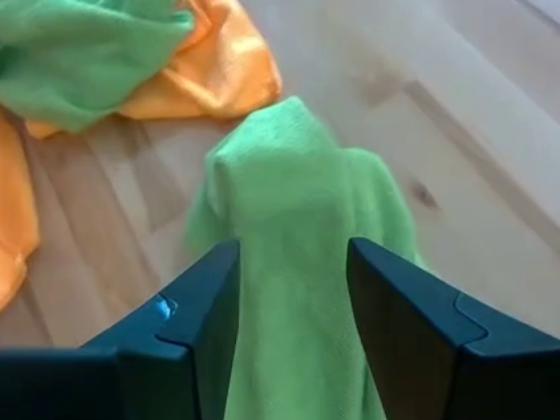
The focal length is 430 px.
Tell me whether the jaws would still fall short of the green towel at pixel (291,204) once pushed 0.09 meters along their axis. yes
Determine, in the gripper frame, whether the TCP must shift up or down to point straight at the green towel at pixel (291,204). down
